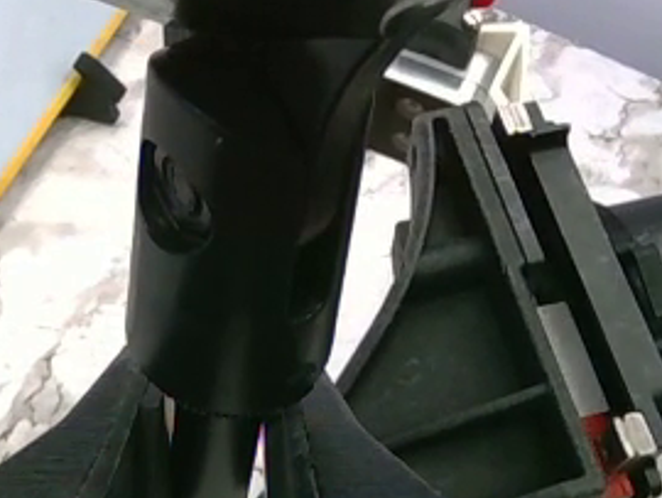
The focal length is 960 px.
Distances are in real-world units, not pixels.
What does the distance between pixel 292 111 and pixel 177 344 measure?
0.032m

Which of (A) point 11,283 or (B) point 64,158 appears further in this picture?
(B) point 64,158

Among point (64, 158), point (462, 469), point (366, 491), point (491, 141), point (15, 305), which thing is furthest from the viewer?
point (64, 158)

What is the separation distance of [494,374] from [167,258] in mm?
134

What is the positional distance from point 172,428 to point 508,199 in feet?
0.426

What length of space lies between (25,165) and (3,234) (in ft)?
0.161

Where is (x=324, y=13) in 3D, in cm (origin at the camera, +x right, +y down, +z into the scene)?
(-0.1, -1.9, 8.0)

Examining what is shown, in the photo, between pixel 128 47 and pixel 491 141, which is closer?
pixel 491 141

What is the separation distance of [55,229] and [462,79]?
0.255 m

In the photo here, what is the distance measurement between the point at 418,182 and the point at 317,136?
0.490 feet

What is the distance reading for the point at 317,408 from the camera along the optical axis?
0.114 metres

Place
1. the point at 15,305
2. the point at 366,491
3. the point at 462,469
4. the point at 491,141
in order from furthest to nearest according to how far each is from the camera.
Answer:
the point at 15,305 → the point at 491,141 → the point at 462,469 → the point at 366,491

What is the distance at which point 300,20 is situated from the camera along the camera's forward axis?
0.082 m

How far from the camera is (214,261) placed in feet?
0.321

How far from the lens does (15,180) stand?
1.576 ft

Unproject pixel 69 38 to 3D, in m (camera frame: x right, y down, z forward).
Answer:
(-0.139, -0.112, 0.503)

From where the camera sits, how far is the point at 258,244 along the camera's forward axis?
0.318ft

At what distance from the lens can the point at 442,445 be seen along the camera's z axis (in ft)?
0.690

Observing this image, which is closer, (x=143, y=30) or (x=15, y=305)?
(x=15, y=305)

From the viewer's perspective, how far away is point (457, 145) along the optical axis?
0.236 metres

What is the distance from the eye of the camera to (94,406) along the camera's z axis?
0.367ft

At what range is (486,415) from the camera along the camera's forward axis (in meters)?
0.208

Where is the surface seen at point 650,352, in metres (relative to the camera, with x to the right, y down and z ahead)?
(0.070, 0.022, 0.215)
